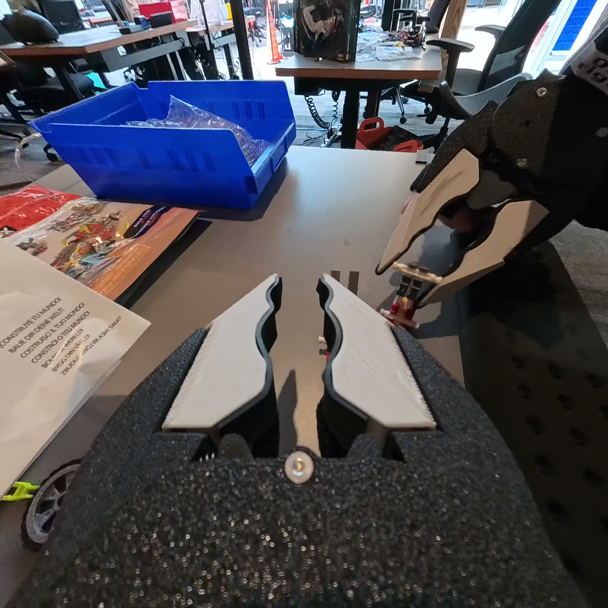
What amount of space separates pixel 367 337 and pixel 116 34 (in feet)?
8.85

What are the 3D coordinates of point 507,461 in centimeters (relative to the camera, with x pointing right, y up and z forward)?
(4.5, -3.4, 5.6)

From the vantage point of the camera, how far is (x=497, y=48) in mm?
1220

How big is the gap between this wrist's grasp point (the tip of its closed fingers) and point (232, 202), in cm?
25.9

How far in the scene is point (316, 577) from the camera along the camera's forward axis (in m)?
0.04

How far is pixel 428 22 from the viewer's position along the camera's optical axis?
2.18m

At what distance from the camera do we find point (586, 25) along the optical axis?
108.84 inches

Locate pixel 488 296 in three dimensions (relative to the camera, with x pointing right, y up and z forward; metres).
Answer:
(0.160, 0.007, 0.222)

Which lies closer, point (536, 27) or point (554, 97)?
point (554, 97)

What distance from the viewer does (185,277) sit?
0.28m

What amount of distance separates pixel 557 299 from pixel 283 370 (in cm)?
24.0

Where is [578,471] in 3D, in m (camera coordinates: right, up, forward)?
(0.153, -0.093, 0.142)

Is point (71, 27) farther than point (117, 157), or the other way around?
point (71, 27)

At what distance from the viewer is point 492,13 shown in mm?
3350

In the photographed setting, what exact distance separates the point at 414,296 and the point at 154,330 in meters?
0.23

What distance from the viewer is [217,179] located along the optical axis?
328mm

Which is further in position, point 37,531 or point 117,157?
point 117,157

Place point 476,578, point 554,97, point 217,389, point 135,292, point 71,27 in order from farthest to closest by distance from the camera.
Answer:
point 71,27 → point 135,292 → point 554,97 → point 217,389 → point 476,578

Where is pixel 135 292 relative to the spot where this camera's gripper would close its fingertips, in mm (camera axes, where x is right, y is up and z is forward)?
(-180, -3, 120)

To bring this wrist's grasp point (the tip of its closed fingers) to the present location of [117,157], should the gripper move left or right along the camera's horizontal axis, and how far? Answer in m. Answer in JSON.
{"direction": "left", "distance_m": 0.245}

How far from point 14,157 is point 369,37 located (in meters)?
3.19

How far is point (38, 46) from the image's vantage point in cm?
147.2

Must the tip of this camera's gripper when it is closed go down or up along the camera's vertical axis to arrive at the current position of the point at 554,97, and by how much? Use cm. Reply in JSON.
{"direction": "up", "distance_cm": 11.5}

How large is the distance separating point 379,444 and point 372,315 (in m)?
0.05

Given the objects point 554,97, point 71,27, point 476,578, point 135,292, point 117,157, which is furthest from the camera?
point 71,27

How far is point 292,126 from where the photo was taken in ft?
1.39
